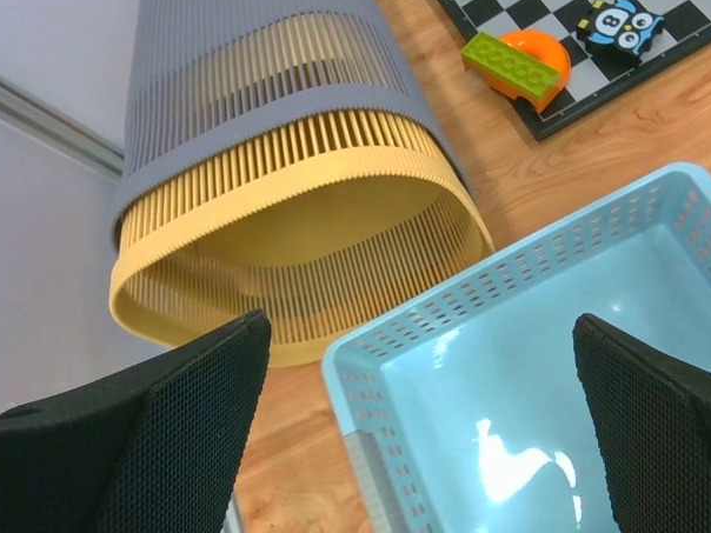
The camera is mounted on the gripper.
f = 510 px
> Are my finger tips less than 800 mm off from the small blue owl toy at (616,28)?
Yes.
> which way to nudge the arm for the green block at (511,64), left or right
Right.
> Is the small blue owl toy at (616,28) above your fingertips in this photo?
Yes.
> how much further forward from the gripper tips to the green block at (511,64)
373 mm.
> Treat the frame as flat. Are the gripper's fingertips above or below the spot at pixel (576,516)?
Above.
